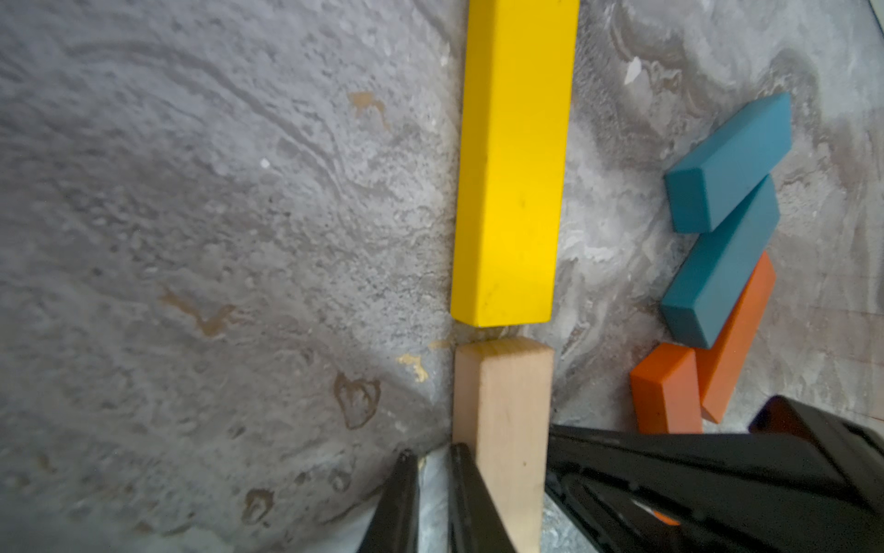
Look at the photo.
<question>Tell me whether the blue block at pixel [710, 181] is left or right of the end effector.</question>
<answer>For the blue block at pixel [710, 181], it's right.</answer>
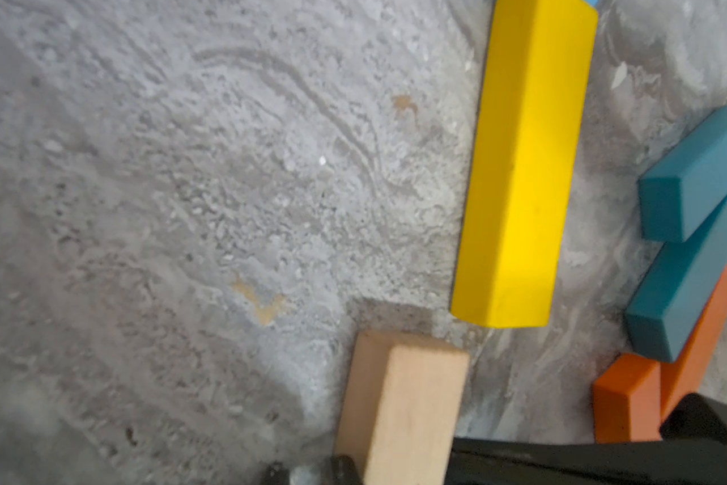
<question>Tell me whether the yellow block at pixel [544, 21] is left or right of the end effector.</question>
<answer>For the yellow block at pixel [544, 21], it's right.</answer>
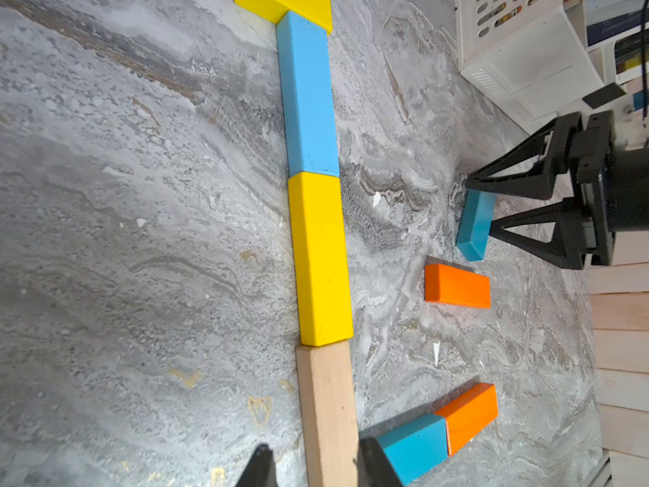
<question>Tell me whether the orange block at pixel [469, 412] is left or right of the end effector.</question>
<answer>For the orange block at pixel [469, 412], it's right.</answer>
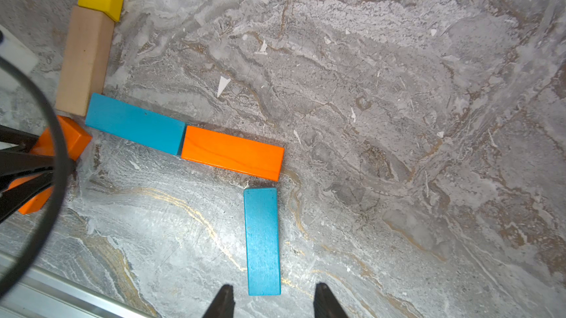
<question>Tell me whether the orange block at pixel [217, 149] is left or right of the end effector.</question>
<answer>For the orange block at pixel [217, 149], it's left.</answer>
